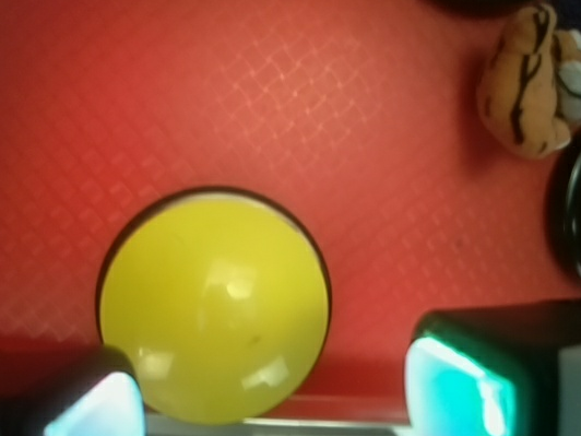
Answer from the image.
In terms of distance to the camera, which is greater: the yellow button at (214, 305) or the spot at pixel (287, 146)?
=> The spot at pixel (287, 146)
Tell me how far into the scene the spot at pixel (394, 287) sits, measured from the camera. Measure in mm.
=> 154 mm
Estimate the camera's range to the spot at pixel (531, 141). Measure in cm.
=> 12.2 cm
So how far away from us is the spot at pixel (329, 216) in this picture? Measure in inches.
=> 5.8 in
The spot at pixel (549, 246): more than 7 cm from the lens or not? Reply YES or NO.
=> YES
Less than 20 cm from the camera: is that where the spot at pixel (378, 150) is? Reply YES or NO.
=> YES
